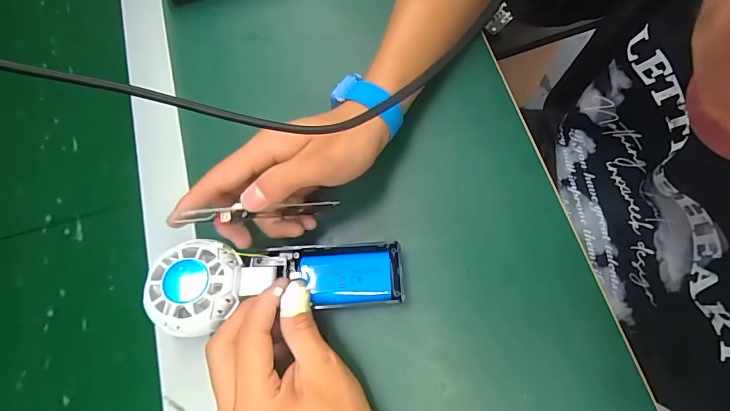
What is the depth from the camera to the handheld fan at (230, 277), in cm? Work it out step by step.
Opposite edges: (144, 288), (403, 288)
True size parallel to the image plane ≈ 18.7 cm
Size in the image = 403 − 144 = 259 px
Focal length ≈ 400 px
Distance from the camera = focal length × true size ÷ size in the image = 400 × 18.7 ÷ 259 = 28.9 cm
